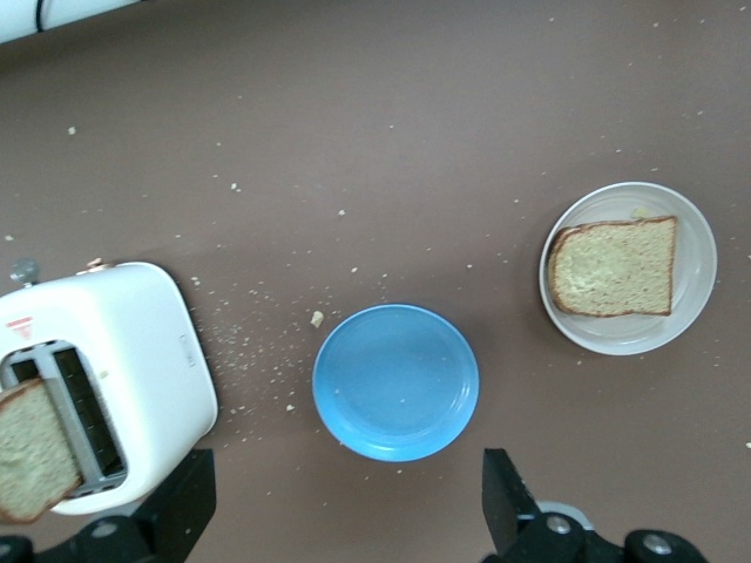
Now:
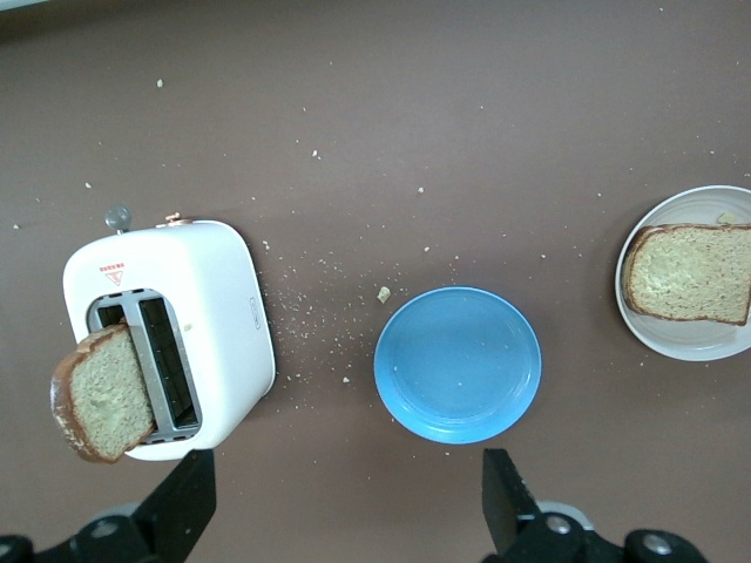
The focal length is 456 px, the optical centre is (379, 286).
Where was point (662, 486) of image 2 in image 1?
[614, 481]
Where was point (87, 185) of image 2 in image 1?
[8, 238]
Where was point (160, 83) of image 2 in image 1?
[72, 131]
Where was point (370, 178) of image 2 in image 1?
[290, 206]
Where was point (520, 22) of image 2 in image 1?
[419, 42]
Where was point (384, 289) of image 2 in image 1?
[317, 313]
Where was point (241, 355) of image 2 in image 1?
[170, 396]
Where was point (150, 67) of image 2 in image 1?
[61, 115]
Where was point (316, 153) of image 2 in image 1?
[235, 185]
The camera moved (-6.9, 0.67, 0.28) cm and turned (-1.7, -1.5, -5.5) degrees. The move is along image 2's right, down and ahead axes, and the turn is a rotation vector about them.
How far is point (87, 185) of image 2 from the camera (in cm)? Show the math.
In image 1: (8, 238)
Lens distortion: small
With the camera's turn undone = (8, 238) rotated by (1.7, 1.5, 5.5) degrees = (33, 191)
Parallax in x = 33 - 87 = -54 px
Pixels from centre = 33 - 379 = -346 px
Depth = (focal length · move right - pixels from centre · move ahead) / parallax = (456 · (-6.9) - (-346) · 0.28) / (-54) = (-3146.4 - (-96.88)) / (-54) = -3049.52 / (-54) = 56.5 cm
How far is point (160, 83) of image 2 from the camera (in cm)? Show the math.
In image 1: (72, 131)
Lens distortion: small
With the camera's turn undone = (72, 131) rotated by (1.7, 1.5, 5.5) degrees = (102, 90)
Parallax in x = 102 - 160 = -58 px
Pixels from centre = 102 - 379 = -277 px
Depth = (focal length · move right - pixels from centre · move ahead) / parallax = (456 · (-6.9) - (-277) · 0.28) / (-58) = (-3146.4 - (-77.56)) / (-58) = -3068.84 / (-58) = 52.9 cm
